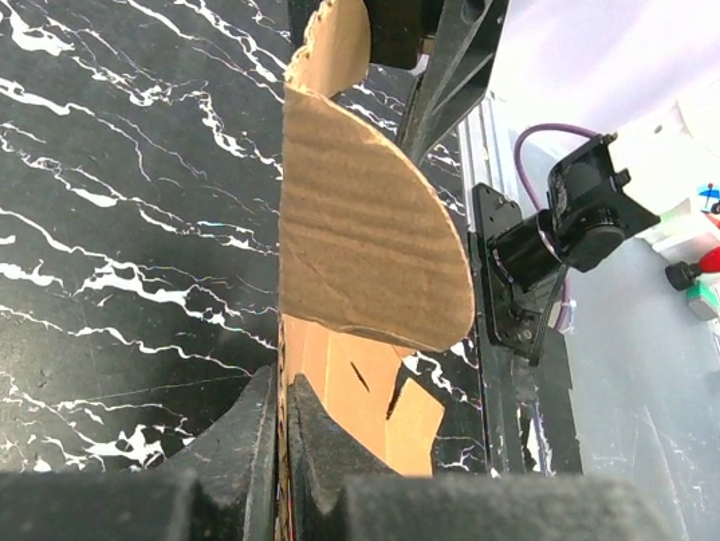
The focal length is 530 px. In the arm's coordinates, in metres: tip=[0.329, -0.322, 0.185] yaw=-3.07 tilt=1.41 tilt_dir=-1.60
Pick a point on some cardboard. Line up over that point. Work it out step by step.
Cardboard: at (374, 267)
Going straight down, the gripper lands at: (123, 488)
Gap right in the image: about -0.005 m (measured in the arm's xy plane; from this camera angle, the point appears right of the landing spot)
Gap up in the image: about 0.008 m
Image right, in the arm's axes = (cos(yaw), sin(yaw)) = (cos(-3.07), sin(-3.07)) = (-0.997, -0.072)
Image up, in the arm's axes = (-sin(yaw), cos(yaw)) = (0.072, -0.997)
Move = gap right * image right + gap up * image up = -0.005 * (-0.997, -0.072) + 0.008 * (0.072, -0.997) = (0.006, -0.008) m
Target = tip + move = (0.329, -0.322) + (0.006, -0.008) = (0.335, -0.330) m
Length of the move = sqrt(0.006^2 + (-0.008)^2) = 0.010 m
Already lined up (within 0.02 m)? 0.010 < 0.02, so yes
